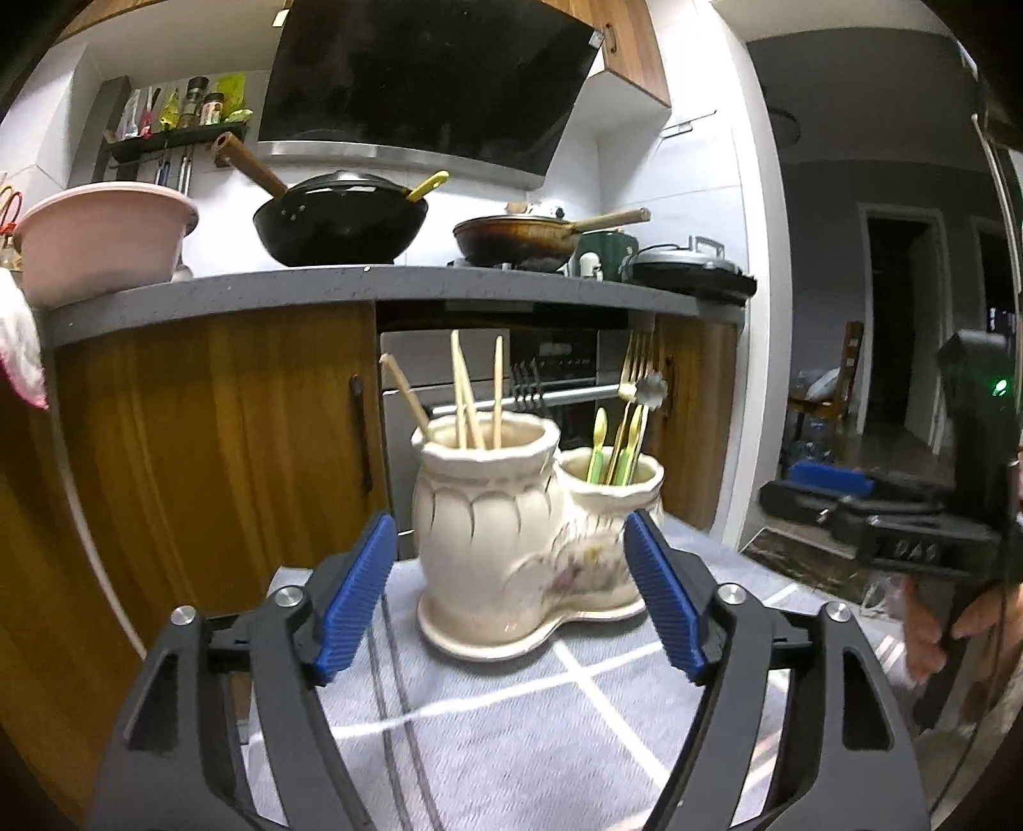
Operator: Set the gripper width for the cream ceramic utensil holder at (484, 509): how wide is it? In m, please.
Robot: 0.083m.
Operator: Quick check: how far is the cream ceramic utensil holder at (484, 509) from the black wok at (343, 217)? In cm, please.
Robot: 58.8cm.
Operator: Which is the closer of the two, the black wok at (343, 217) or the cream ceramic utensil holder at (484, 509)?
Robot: The cream ceramic utensil holder.
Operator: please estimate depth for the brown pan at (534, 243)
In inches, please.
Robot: 32.4in.
